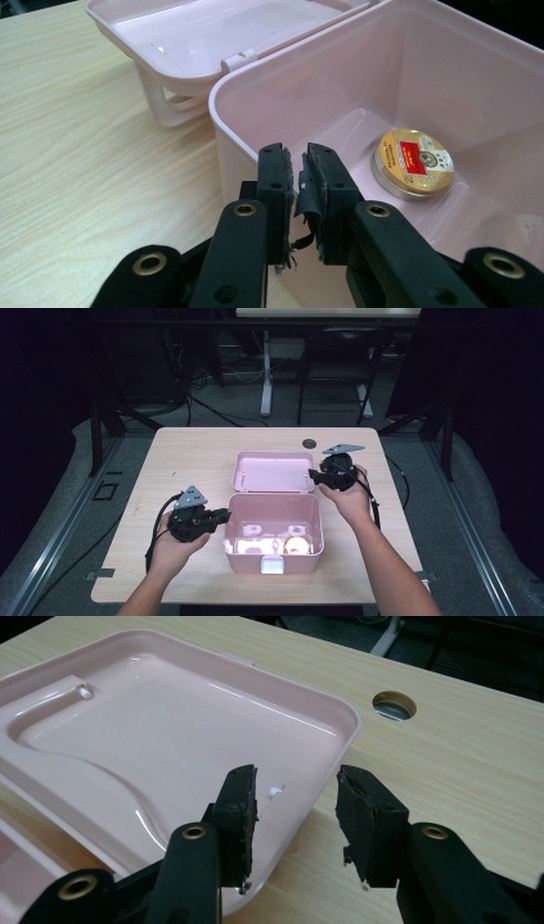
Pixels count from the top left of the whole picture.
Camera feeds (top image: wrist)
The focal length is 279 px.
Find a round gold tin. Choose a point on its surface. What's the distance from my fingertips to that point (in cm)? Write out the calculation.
Where the fingertips would meet: pixel (297, 170), depth ~ 11.2 cm
Round gold tin: pixel (413, 165), depth ~ 24.8 cm
Forward = object depth - fingertip depth = 24.8 - 11.2 = 13.6 cm
Right of the fingertips ~ 11.8 cm
Down from the fingertips ~ 0.4 cm
Total distance = sqrt(forward**2 + right**2 + down**2) = sqrt(13.6**2 + 11.8**2 + 0.4**2) = 18.0 cm
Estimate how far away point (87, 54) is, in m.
0.332
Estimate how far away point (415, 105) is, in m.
0.277
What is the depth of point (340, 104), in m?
0.281
